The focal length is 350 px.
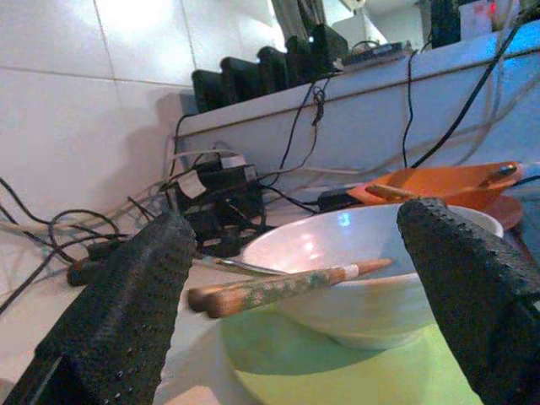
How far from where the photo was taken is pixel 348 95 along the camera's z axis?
0.577 m

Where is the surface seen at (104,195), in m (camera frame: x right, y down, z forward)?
(-0.303, -0.010, 0.614)

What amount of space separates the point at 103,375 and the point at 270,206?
2.028ft

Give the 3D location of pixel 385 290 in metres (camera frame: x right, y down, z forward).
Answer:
(0.052, 0.041, 0.155)

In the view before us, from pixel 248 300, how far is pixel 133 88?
70.8 centimetres

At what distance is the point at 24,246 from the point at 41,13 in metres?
0.382

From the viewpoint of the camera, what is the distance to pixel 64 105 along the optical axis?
0.573 metres

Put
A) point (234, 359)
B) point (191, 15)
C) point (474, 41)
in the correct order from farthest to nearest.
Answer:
1. point (191, 15)
2. point (474, 41)
3. point (234, 359)

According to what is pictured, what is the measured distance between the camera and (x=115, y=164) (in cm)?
64.3

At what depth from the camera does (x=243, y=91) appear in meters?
0.734

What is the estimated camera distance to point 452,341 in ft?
0.245

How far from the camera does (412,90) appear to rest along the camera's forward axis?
1.735ft

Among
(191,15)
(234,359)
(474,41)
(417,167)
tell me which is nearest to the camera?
(234,359)

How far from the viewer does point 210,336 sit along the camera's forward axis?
261mm

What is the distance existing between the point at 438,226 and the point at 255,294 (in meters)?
0.058

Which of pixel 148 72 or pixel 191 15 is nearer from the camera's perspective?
pixel 148 72

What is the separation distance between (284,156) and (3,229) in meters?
0.461

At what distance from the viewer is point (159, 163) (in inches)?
28.84

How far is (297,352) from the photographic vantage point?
203 millimetres

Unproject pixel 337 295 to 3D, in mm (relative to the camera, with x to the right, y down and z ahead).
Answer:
(31, 45, 161)

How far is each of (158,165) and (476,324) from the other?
2.389 feet

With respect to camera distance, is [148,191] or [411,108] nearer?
[411,108]
